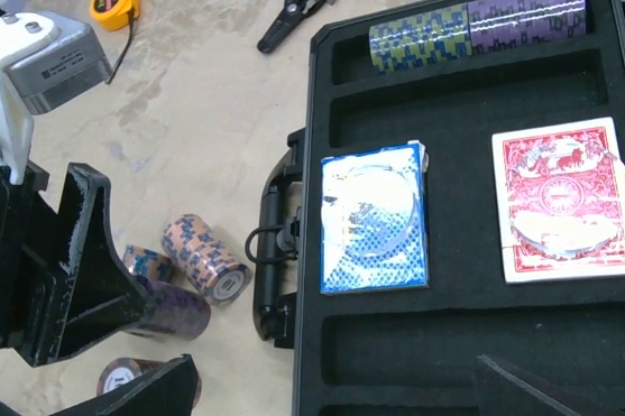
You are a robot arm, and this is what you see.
Operator: Width across the blue deck at column 374, row 221, please. Reply in plain English.
Robot: The breadth of the blue deck at column 374, row 221 is about 64 mm.
Operator: Checking: how far is the blue deck at column 374, row 221 from my camera right now? Reply in plain English.
Robot: In camera coordinates, the blue deck at column 374, row 221 has a depth of 291 mm.
Operator: Quick one: depth of the red deck at column 564, row 199? Reply in plain English.
Robot: The red deck at column 564, row 199 has a depth from the camera of 260 mm.
